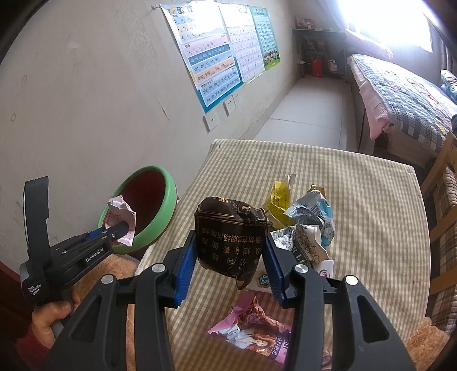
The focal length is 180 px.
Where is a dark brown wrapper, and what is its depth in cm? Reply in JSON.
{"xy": [231, 237], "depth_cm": 10.2}
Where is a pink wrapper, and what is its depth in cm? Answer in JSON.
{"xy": [254, 334], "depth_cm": 14.8}
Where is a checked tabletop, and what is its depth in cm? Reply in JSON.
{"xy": [356, 185], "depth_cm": 27.7}
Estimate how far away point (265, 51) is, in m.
1.018
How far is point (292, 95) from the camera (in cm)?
151.0
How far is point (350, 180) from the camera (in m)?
0.288
